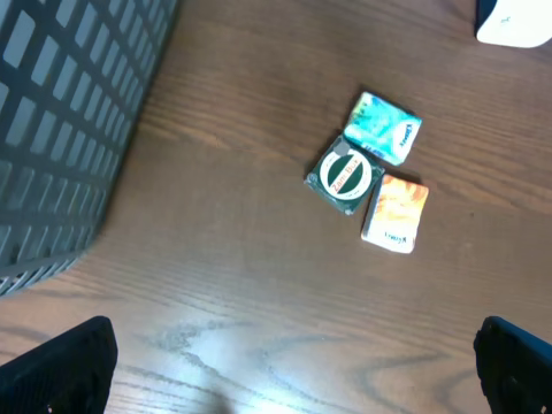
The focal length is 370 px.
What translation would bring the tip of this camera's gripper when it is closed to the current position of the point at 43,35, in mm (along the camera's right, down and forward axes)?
(-122, -121, 99)

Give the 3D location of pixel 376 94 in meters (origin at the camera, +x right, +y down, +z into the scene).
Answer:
(0.119, -0.132, 0.435)

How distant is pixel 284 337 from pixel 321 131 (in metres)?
0.234

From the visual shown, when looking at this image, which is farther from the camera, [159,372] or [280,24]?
[280,24]

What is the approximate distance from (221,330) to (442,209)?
285mm

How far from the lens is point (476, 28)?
1.446ft

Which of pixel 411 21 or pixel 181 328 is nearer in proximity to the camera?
pixel 181 328

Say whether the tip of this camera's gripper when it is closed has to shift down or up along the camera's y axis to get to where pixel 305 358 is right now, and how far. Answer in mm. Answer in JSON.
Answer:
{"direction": "down", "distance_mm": 132}

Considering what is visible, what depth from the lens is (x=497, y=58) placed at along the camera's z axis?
445 millimetres

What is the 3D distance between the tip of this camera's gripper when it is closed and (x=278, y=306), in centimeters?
32.4

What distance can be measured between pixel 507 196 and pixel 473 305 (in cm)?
13.6

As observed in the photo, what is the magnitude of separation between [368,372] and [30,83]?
1.304ft

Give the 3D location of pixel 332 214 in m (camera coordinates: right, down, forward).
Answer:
(0.064, 0.009, 0.420)

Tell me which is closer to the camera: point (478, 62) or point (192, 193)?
point (192, 193)

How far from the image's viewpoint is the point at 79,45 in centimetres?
23.4

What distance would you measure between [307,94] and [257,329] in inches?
10.64

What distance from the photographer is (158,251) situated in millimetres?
410

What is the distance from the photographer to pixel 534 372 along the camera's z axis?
2.79 inches

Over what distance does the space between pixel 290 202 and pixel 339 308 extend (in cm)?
13.0

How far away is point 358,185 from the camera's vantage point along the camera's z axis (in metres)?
0.398

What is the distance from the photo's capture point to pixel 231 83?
429mm

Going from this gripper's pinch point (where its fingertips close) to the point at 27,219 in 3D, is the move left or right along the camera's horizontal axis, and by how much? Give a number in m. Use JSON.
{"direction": "left", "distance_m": 0.160}

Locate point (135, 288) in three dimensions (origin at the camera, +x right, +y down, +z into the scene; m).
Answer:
(-0.151, 0.087, 0.406)

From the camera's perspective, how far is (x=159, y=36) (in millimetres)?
389

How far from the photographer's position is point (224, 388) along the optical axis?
0.401 m
